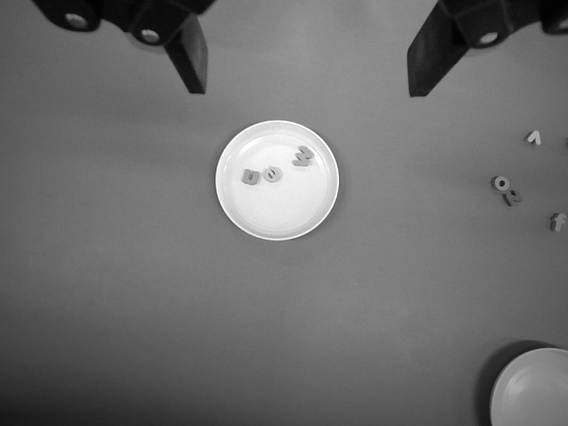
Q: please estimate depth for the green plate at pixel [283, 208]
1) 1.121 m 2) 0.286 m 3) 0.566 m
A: 3) 0.566 m
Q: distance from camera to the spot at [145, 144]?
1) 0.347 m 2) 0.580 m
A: 2) 0.580 m
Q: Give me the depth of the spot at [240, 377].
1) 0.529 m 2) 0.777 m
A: 1) 0.529 m
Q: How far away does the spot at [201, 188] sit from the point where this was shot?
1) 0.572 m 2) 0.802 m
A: 1) 0.572 m
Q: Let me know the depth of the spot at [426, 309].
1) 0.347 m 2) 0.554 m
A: 2) 0.554 m
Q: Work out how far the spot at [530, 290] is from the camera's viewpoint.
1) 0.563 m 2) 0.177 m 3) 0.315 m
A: 1) 0.563 m
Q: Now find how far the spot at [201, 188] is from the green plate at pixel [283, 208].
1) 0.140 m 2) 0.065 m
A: 1) 0.140 m
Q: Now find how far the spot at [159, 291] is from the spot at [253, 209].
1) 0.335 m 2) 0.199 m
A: 2) 0.199 m
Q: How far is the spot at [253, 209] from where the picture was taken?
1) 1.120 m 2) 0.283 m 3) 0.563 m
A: 3) 0.563 m
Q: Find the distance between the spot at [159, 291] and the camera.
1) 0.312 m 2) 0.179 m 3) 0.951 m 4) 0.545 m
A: 4) 0.545 m
